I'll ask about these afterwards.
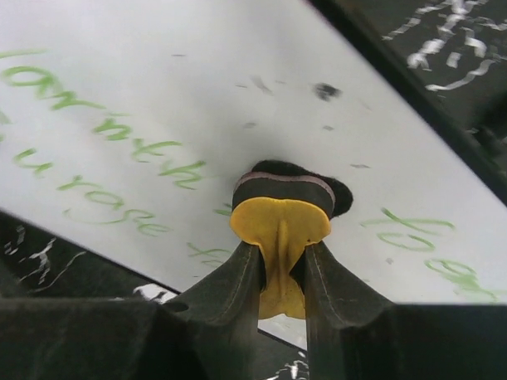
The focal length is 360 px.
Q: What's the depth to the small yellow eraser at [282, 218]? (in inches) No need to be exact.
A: 5 inches
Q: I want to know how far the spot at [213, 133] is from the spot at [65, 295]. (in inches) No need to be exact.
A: 10 inches
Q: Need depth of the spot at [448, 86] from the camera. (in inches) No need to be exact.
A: 10 inches
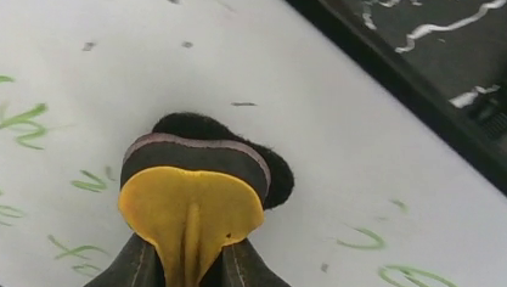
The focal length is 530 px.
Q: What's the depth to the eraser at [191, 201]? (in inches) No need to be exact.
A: 5 inches
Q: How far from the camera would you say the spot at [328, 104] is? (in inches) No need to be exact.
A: 5 inches
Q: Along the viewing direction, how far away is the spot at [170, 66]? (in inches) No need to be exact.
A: 5 inches
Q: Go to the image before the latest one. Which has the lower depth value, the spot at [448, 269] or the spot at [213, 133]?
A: The spot at [213, 133]
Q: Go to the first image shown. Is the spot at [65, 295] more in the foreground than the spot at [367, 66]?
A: No
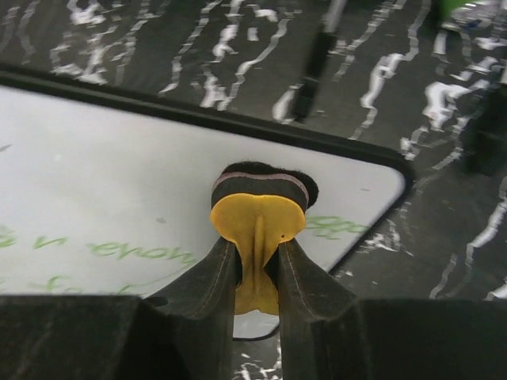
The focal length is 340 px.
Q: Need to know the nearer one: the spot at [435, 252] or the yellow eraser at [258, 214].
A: The yellow eraser at [258, 214]
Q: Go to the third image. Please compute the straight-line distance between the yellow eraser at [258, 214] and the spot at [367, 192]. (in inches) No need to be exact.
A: 2 inches
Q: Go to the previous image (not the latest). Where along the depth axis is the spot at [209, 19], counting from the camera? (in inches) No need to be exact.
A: 4 inches
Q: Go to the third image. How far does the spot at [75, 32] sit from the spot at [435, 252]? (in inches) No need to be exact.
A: 14 inches
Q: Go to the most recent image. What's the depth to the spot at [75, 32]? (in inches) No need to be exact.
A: 11 inches
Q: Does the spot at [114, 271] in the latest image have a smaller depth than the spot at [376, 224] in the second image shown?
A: No
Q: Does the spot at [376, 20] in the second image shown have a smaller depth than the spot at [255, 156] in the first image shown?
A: No
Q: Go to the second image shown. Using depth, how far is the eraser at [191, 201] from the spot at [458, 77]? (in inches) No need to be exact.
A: 9 inches
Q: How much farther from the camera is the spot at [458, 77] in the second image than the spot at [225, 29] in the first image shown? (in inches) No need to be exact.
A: 8 inches
